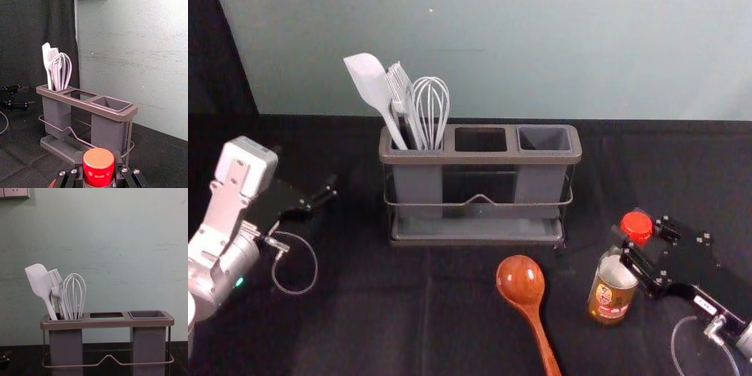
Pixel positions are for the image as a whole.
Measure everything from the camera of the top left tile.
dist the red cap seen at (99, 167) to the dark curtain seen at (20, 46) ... 35.6 inches
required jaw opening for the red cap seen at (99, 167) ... 1.0 inches
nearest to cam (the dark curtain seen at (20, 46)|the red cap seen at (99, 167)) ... the red cap
